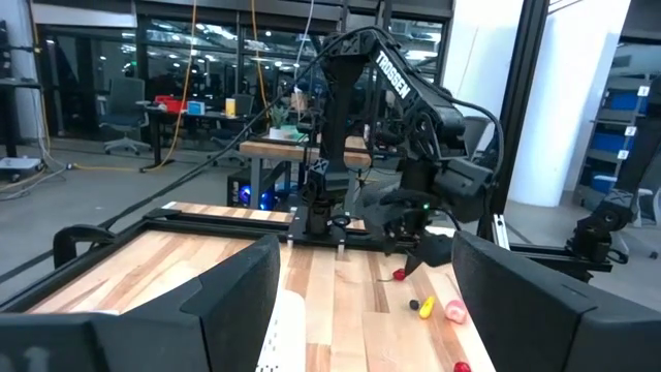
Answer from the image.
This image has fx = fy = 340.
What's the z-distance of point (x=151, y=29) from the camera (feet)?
15.3 feet
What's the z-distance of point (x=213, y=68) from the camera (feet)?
15.8 feet
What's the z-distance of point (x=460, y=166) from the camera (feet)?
1.5 feet
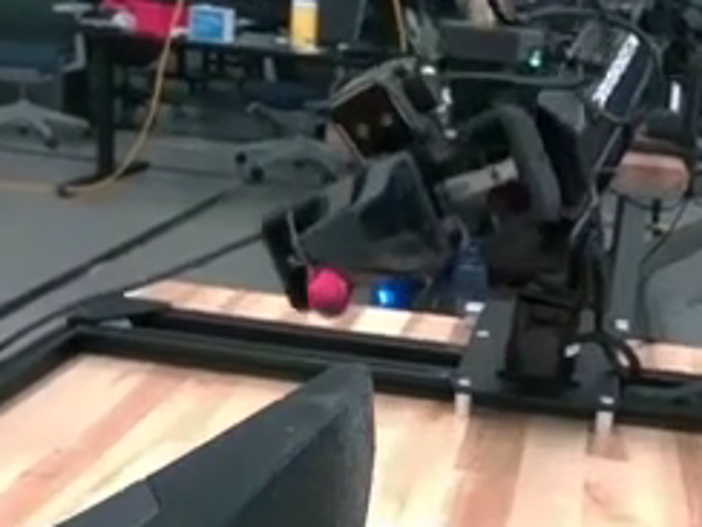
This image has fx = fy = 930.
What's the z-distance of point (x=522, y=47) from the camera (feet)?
1.9 feet
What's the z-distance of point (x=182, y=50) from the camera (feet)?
16.2 feet
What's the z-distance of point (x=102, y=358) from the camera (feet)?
2.6 feet
